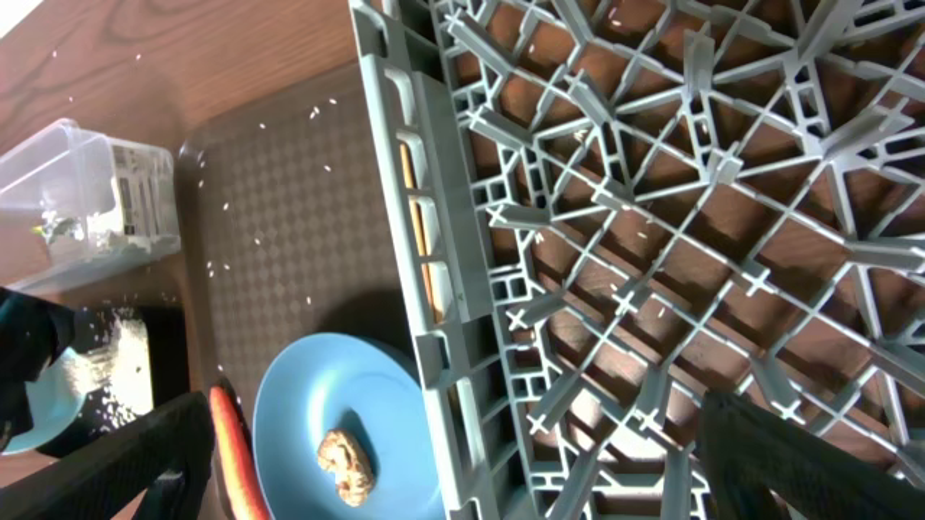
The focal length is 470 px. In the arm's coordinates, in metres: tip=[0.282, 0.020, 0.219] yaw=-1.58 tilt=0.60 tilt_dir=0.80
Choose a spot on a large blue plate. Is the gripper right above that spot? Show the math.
Large blue plate: pixel (338, 383)
Spot straight below the gripper: (615, 306)
Gap right in the picture ≈ -0.224 m
Gap up in the picture ≈ -0.081 m
Picture right, in the arm's axes = (cos(yaw), sin(yaw)) = (cos(-1.58), sin(-1.58)) = (-0.009, -1.000)
Picture up, in the arm's axes = (-sin(yaw), cos(yaw)) = (1.000, -0.009)
Move = gap right × picture right + gap up × picture up = -0.224 × (-0.009, -1.000) + (-0.081) × (1.000, -0.009) = (-0.079, 0.225) m
New position = tip + move = (0.282, 0.020) + (-0.079, 0.225) = (0.203, 0.245) m
Length of the move = √((-0.079)² + 0.225²) = 0.238 m
Lined up (within 0.02 m)? 0.238 ≥ 0.02, so no
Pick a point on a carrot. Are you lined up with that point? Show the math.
Carrot: pixel (242, 486)
Spot straight below the gripper: (615, 306)
Gap right in the picture ≈ -0.331 m
Gap up in the picture ≈ -0.191 m
Picture right, in the arm's axes = (cos(yaw), sin(yaw)) = (cos(-1.58), sin(-1.58)) = (-0.009, -1.000)
Picture up, in the arm's axes = (-sin(yaw), cos(yaw)) = (1.000, -0.009)
Move = gap right × picture right + gap up × picture up = -0.331 × (-0.009, -1.000) + (-0.191) × (1.000, -0.009) = (-0.188, 0.333) m
New position = tip + move = (0.282, 0.020) + (-0.188, 0.333) = (0.094, 0.353) m
Length of the move = √((-0.188)² + 0.333²) = 0.382 m
Lined up (within 0.02 m)? 0.382 ≥ 0.02, so no
